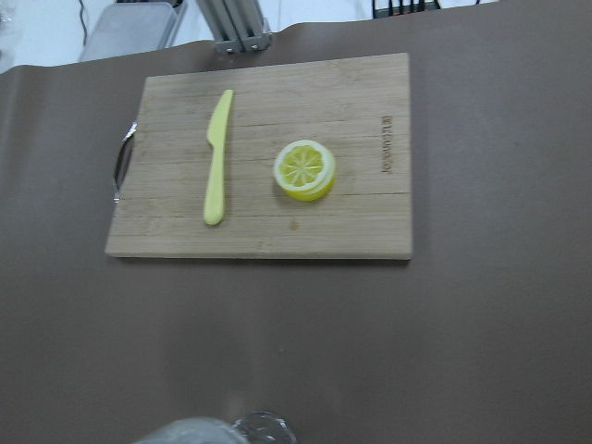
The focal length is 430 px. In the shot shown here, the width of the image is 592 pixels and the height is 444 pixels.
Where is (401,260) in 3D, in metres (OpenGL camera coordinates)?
(0.103, -0.039, -0.419)

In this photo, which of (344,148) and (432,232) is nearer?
(432,232)

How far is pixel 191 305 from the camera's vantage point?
0.448 metres

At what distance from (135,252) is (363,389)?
276mm

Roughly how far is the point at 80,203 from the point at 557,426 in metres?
0.544

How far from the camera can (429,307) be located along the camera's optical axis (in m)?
0.398

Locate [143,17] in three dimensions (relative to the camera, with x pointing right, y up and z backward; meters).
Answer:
(-0.260, 0.345, -0.724)

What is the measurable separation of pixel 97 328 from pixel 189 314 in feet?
0.348

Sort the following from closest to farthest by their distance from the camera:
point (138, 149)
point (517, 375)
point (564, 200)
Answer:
point (517, 375), point (564, 200), point (138, 149)

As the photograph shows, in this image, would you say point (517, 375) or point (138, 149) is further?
point (138, 149)

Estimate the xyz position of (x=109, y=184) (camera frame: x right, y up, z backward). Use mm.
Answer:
(-231, 44, -526)

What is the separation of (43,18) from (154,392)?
2.597ft

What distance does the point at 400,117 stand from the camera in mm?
457

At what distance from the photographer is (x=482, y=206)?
421mm

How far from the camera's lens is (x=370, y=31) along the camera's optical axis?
20.62 inches

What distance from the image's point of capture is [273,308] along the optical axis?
429mm

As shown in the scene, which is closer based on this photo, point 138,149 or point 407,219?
point 407,219

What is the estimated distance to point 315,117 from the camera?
0.479m

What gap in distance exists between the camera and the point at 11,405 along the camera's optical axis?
0.450 m

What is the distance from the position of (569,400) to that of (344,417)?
0.186m

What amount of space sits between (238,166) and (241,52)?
0.170 m

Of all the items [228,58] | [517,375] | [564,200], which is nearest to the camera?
[517,375]

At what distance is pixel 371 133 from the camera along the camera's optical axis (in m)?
0.457
